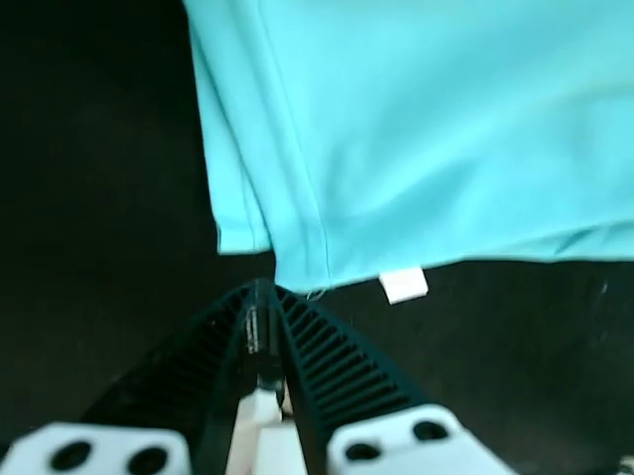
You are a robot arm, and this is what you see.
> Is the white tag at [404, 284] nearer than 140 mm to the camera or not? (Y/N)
N.
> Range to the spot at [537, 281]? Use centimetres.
18.3 cm.
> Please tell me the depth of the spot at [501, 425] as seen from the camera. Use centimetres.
20.7 cm.
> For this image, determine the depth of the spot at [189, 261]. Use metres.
0.188 m.
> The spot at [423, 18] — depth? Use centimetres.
15.7 cm.
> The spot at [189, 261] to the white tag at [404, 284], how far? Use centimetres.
8.9 cm.
